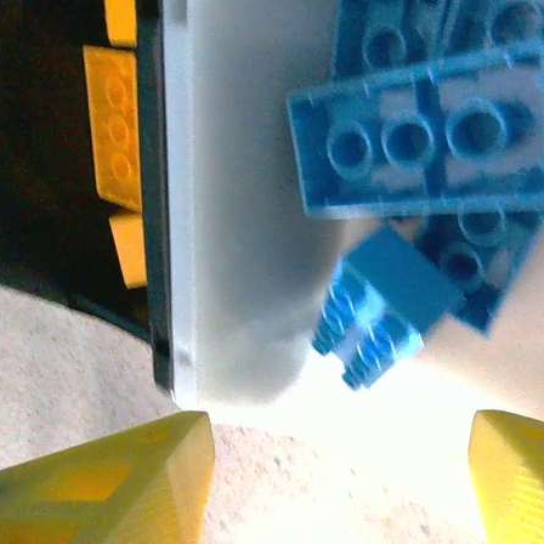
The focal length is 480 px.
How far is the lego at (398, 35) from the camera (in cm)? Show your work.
True size: about 3.0 cm
Edge pixels: (336, 30), (439, 39)
Apparent size = sqrt((439 - 336)^2 + (39 - 30)^2) = 103 px
Depth = focal length * true size / apparent size = 480 * 3.0 / 103 = 14.0 cm
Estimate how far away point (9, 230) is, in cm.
20.3
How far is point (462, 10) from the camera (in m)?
0.12
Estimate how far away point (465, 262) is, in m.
0.14
